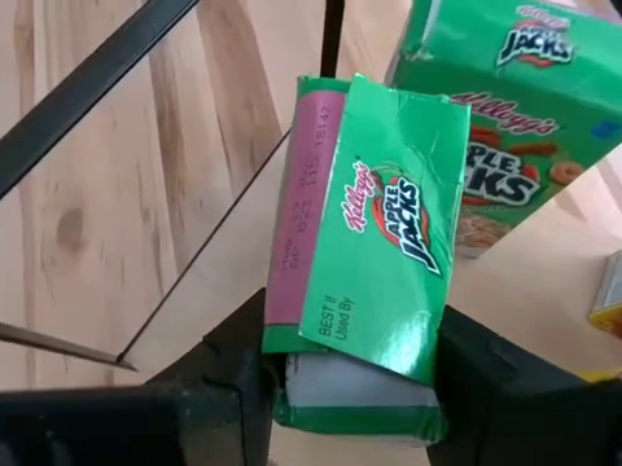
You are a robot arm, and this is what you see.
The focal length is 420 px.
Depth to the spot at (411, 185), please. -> ~8.7cm
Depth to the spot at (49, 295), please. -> ~26.1cm
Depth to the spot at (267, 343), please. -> ~7.7cm
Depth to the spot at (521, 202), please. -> ~17.5cm
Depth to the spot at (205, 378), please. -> ~6.1cm
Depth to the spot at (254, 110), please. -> ~32.1cm
